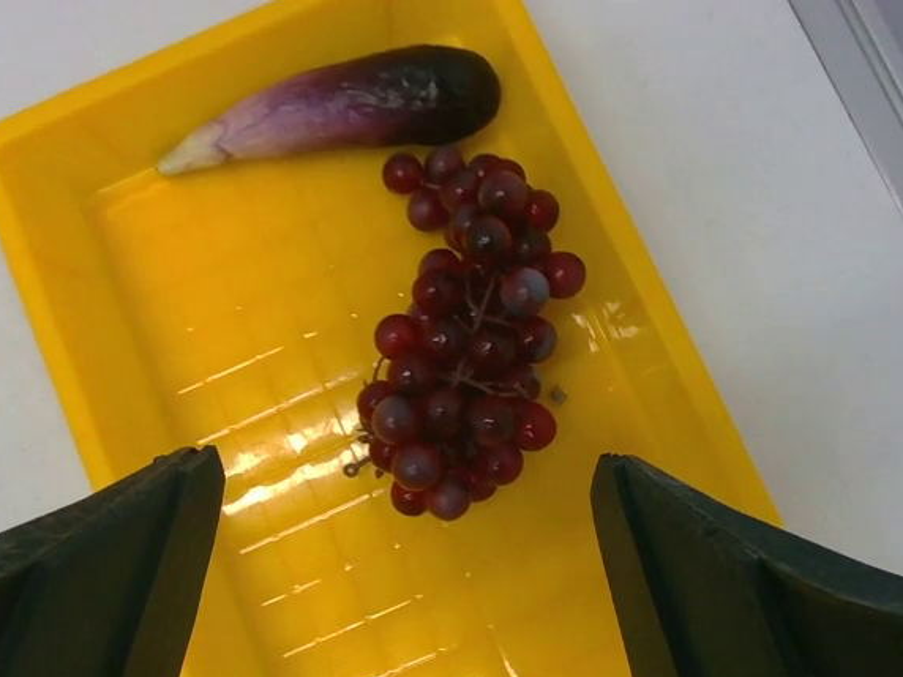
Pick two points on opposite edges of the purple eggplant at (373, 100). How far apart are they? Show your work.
Real size ≈ 13.6 cm
Endpoints: (214, 119), (500, 86)
Apparent size = √((500 - 214)² + (119 - 86)²) = 288 px
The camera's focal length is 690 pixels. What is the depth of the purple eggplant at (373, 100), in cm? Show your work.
Distance from the camera = focal length × real size / apparent size = 690 × 13.6 / 288 = 32.6 cm
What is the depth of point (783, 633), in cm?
7.4
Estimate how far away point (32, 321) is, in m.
0.288
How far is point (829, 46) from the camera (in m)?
0.361
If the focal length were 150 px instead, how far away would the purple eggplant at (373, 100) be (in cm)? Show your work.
Distance from the camera = focal length × real size / apparent size = 150 × 13.6 / 288 = 7.1 cm
